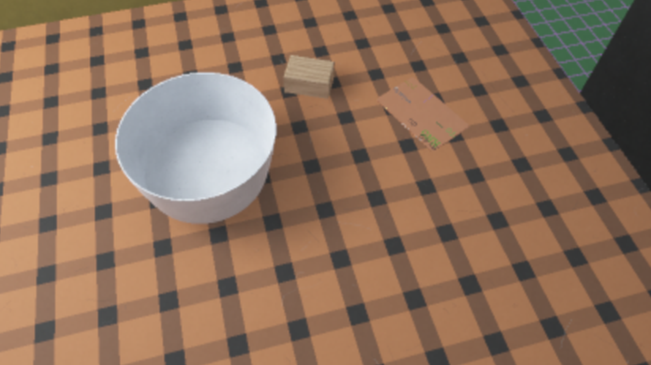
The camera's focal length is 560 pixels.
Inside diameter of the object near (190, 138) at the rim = 13.9 centimeters
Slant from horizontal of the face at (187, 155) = 0 degrees
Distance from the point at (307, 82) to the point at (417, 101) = 12.0 centimeters
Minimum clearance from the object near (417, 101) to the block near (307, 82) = 5.1 centimeters
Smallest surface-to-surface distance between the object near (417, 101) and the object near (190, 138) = 13.1 centimeters
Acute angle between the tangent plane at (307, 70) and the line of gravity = 89 degrees
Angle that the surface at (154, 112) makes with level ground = 80 degrees
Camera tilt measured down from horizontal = 58 degrees
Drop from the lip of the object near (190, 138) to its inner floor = 5.9 centimeters
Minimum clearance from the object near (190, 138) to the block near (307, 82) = 5.7 centimeters
